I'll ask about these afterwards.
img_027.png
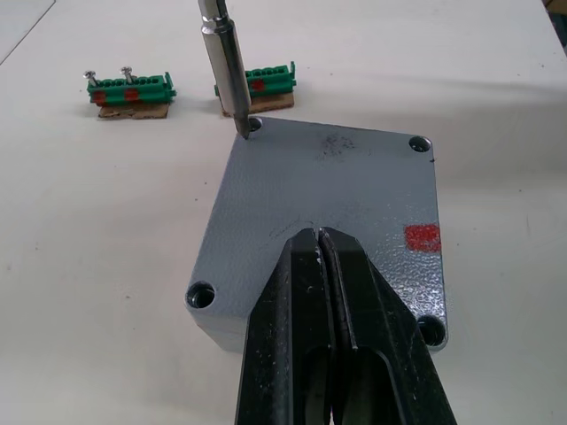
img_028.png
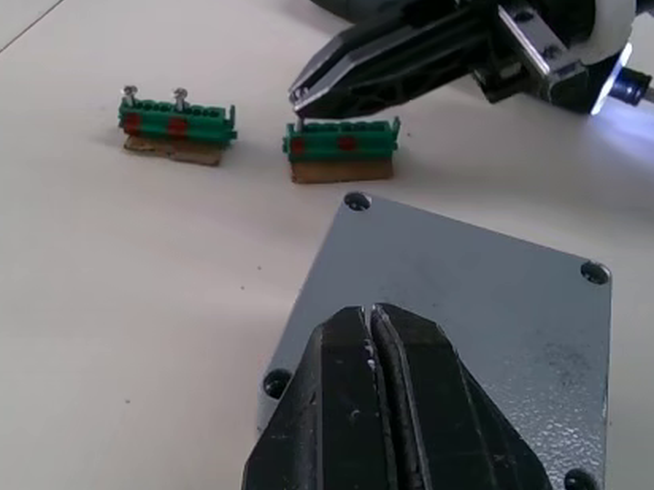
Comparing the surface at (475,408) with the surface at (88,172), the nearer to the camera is the surface at (475,408).
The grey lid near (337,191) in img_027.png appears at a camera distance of 11.5 cm.
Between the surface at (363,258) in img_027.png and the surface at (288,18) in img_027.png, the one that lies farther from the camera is the surface at (288,18) in img_027.png.
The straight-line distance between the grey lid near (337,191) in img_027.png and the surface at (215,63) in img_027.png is 5.5 cm.
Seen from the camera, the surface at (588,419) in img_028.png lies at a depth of 13.7 cm.
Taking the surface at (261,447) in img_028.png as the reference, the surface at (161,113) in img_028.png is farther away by 18.9 cm.
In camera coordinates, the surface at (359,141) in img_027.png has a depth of 12.7 cm.
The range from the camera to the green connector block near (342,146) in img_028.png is 25.5 cm.
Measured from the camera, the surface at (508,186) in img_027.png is 18.2 cm away.
